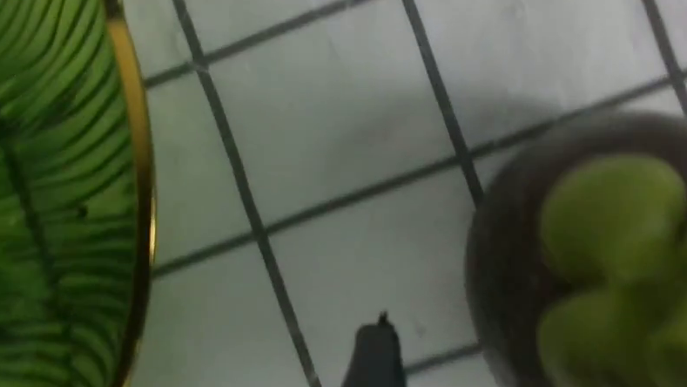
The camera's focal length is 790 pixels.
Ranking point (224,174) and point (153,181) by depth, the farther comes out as point (224,174).
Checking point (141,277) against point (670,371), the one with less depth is point (670,371).
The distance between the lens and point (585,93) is 17.2 centimeters.
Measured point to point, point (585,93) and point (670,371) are 7.6 centimeters apart.
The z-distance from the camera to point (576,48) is 17.1 centimeters.
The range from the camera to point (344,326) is 17.6 centimeters.
